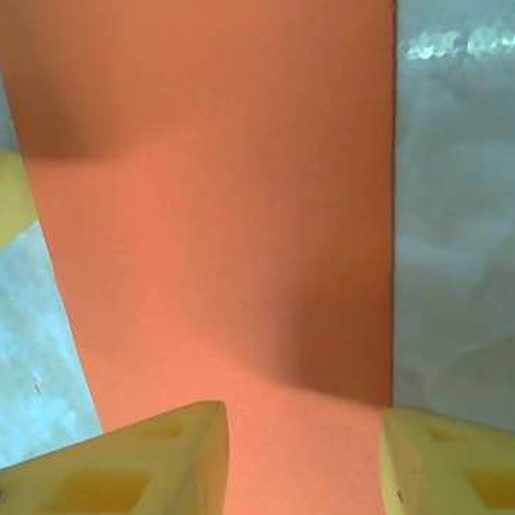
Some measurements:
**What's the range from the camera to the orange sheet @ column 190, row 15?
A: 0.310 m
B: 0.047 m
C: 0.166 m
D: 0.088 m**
D

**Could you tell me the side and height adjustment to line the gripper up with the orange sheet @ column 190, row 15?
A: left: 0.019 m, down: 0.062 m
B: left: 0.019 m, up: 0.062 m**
B

